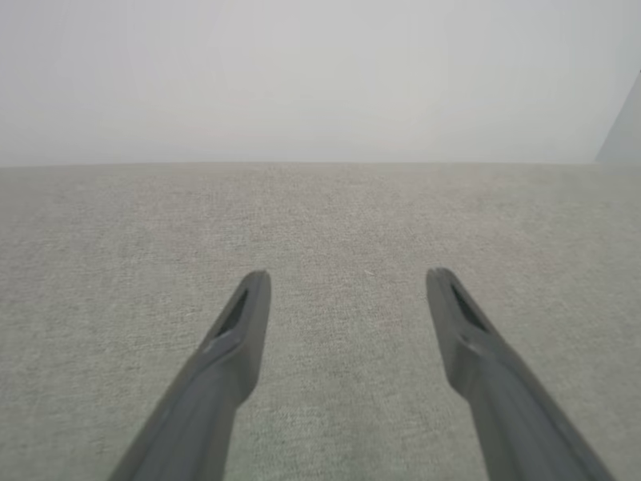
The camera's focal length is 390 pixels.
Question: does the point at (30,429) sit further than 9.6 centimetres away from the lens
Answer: yep

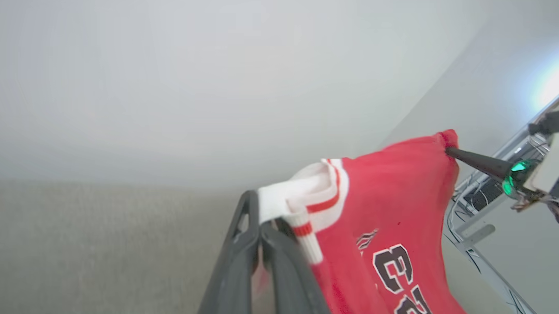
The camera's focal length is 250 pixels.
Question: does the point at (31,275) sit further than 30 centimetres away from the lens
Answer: nope

